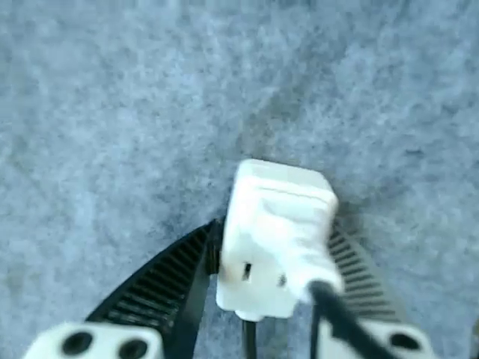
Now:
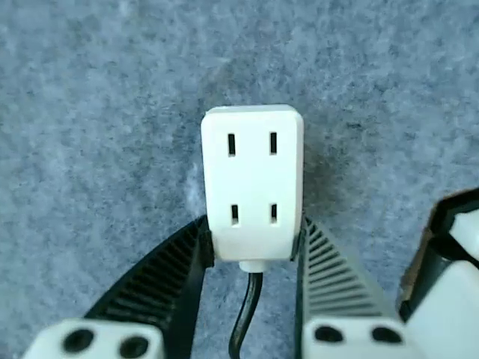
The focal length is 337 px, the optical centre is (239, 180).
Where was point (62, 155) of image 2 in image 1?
[89, 203]
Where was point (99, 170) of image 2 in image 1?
[126, 220]
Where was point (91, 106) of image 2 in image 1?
[119, 149]
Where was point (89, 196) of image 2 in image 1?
[116, 248]
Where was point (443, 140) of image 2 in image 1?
out of view
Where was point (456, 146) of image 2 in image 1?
out of view
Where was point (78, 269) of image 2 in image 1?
hidden
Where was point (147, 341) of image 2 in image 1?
on the gripper
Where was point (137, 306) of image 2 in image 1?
on the gripper
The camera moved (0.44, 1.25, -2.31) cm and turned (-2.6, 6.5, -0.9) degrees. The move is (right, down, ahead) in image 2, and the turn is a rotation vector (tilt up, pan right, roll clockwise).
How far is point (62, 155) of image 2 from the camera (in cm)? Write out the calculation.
Match in image 1: (89, 203)
Lens distortion: small
With the camera's turn undone = (89, 203) rotated by (2.6, -6.5, 0.9) degrees = (41, 186)
Shift in y = 186 − 155 = 31 px
Pixels from centre = 186 − 180 = 6 px
Depth = (focal length × move down − pixels from centre × move ahead) / shift = (337 × 1.25 − 6 × (-2.31)) / 31 = (421.25 − (-13.86)) / 31 = 435.11 / 31 = 14.0 cm
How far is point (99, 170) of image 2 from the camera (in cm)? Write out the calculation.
Match in image 1: (126, 220)
Lens distortion: small
With the camera's turn undone = (126, 220) rotated by (2.6, -6.5, 0.9) degrees = (82, 204)
Shift in y = 204 − 170 = 34 px
Pixels from centre = 204 − 180 = 24 px
Depth = (focal length × move down − pixels from centre × move ahead) / shift = (337 × 1.25 − 24 × (-2.31)) / 34 = (421.25 − (-55.44)) / 34 = 476.69 / 34 = 14.0 cm
